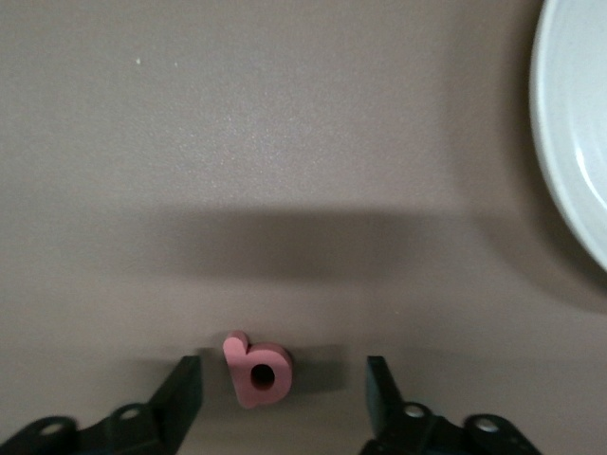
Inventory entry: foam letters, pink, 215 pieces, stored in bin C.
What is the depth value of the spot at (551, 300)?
about 168 mm
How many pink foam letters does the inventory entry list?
215 pieces
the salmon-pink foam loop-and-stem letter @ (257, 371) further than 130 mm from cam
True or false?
true
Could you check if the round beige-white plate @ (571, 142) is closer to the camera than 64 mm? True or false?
false
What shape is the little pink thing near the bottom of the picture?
It is shaped like a lowercase letter b, with a short stem and a round loop.
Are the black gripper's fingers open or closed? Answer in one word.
Open
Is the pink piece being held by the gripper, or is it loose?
Loose, between the open fingers
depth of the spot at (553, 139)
about 148 mm
